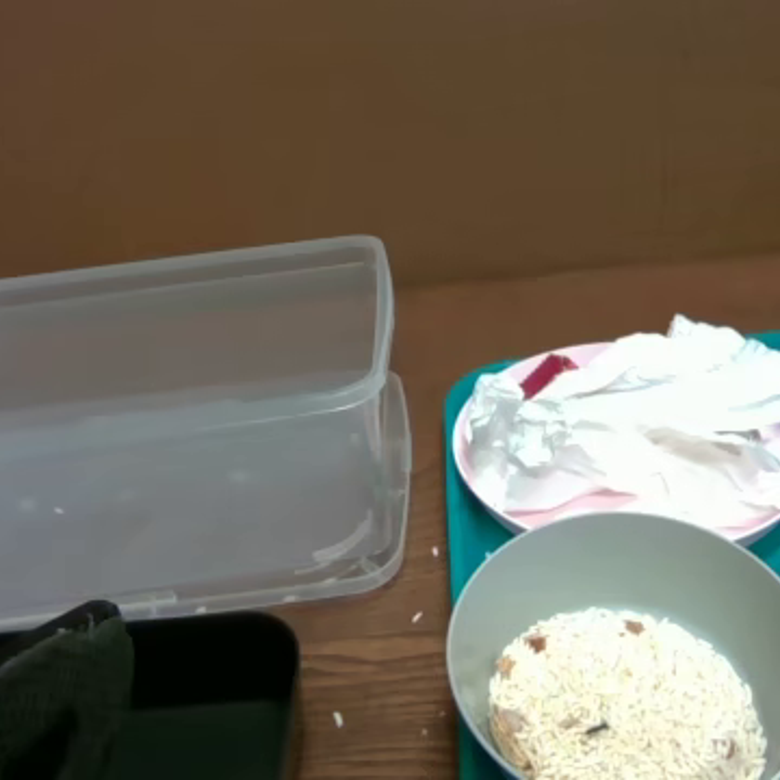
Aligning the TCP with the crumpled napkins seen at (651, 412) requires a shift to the right.
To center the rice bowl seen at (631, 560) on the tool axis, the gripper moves 63 millimetres right and 108 millimetres down.
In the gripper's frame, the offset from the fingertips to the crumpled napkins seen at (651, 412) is 93 millimetres right, 98 millimetres down and 252 millimetres forward.
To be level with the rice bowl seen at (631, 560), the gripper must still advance 148 millimetres.
